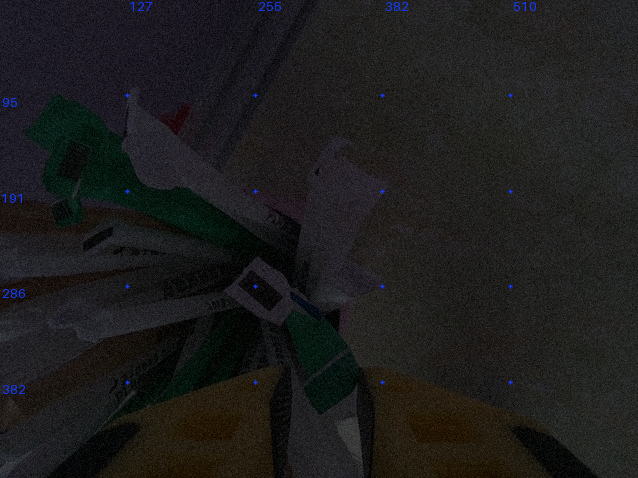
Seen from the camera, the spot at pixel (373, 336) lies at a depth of 0.313 meters.
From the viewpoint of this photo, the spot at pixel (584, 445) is 0.302 meters away.
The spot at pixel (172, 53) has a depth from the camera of 0.296 meters.
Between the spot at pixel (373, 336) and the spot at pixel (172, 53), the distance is 0.269 meters.
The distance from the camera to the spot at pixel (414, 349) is 0.311 meters.
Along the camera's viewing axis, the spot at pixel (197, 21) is 0.300 meters out.
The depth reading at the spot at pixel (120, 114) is 0.280 meters.
